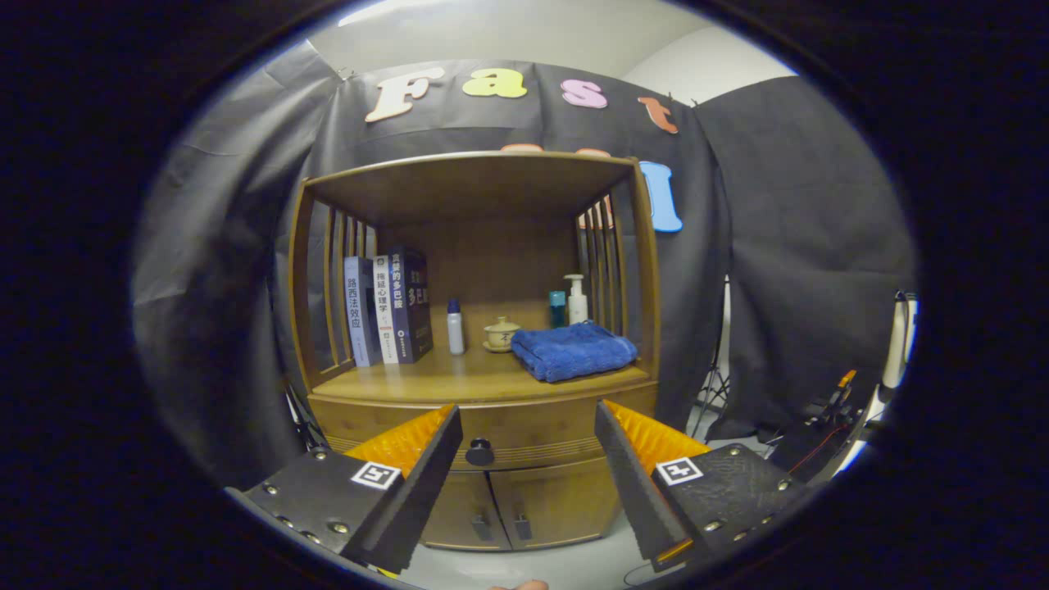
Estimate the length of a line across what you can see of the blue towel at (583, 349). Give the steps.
Actual span ≈ 18.1 cm
Opposite edges: (520, 359), (631, 343)
Span in pixels = √((631 - 520)² + (359 - 343)²) = 112 px
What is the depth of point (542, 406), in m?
0.326
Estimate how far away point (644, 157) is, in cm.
75.2
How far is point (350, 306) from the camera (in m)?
0.444
